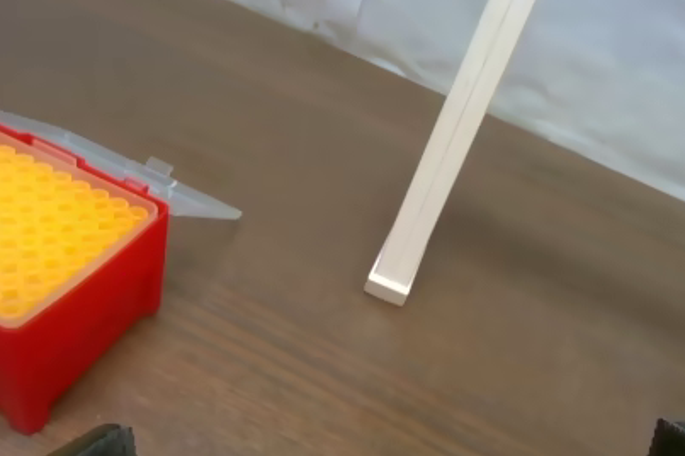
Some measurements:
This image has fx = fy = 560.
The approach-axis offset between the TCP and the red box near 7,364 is 7.1 centimetres.
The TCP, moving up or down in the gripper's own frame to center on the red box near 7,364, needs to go 4.5 centimetres down.
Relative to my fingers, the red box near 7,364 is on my left.
